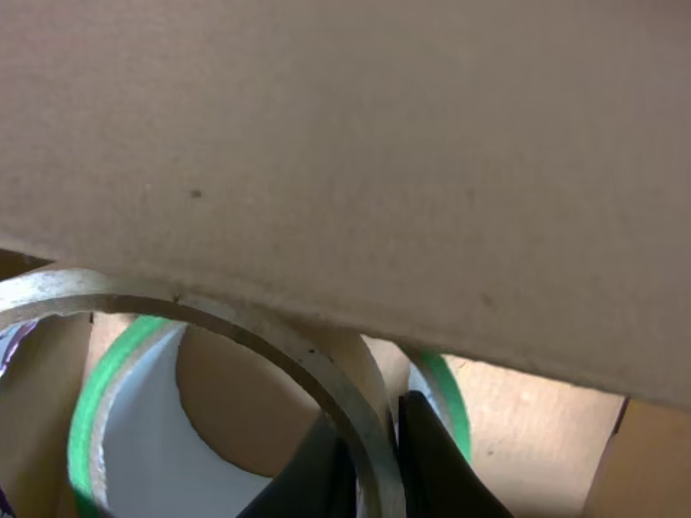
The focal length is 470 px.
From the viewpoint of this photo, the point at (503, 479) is 0.167 m away.
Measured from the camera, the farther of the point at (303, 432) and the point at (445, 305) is the point at (303, 432).
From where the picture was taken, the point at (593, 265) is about 0.071 m away.
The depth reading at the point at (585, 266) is 0.071 m.
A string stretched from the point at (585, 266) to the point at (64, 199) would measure 0.075 m.
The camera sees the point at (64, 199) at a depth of 0.062 m.
